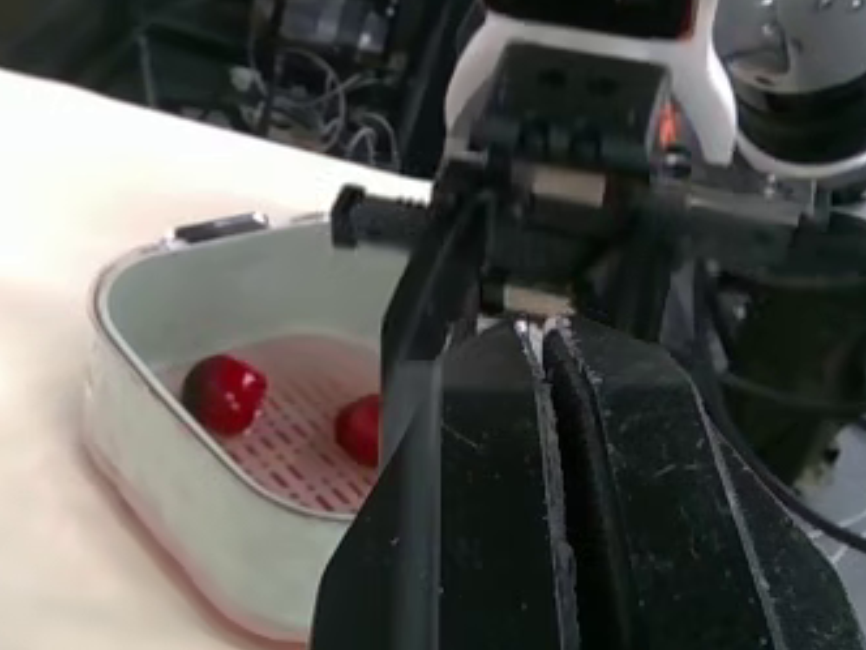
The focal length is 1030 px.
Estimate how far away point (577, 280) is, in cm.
20.7
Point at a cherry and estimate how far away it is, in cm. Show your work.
Position in the image: (223, 392)
Endpoints: (192, 372), (257, 416)
Apparent span = √((257 − 192)² + (416 − 372)²) = 78 px
Actual span ≈ 2.9 cm
Distance from the camera = focal length × actual span ÷ apparent span = 1030 × 2.9 ÷ 78 = 38.3 cm
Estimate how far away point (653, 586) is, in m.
0.060
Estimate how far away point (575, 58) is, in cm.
20.9
